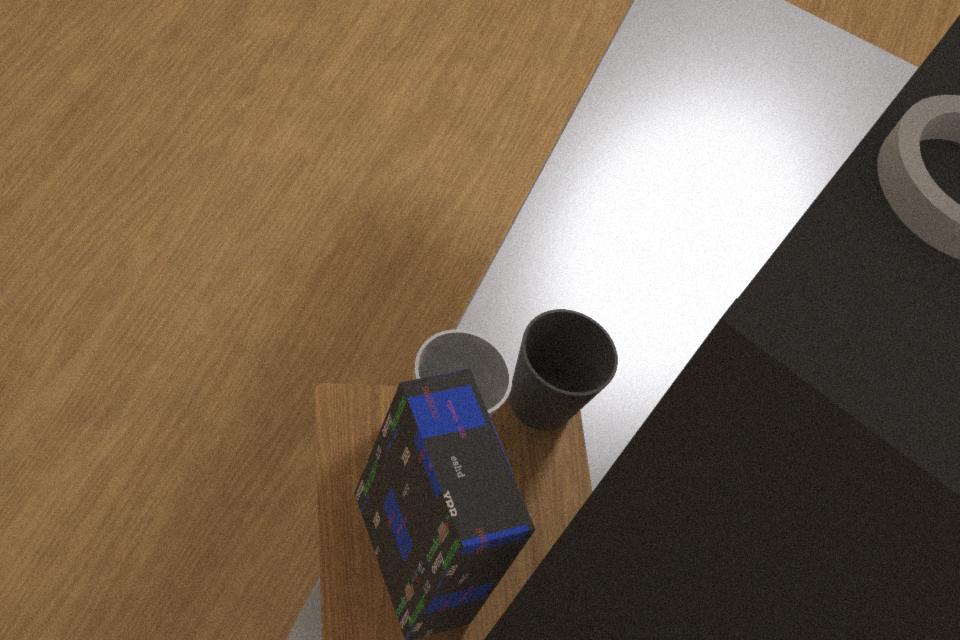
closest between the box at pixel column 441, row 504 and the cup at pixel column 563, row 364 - the box
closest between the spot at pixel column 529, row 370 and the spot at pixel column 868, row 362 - the spot at pixel column 868, row 362
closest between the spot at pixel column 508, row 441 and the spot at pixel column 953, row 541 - the spot at pixel column 953, row 541
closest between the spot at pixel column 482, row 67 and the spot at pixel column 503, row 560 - the spot at pixel column 503, row 560
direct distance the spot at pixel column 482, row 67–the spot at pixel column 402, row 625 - 1.552 metres
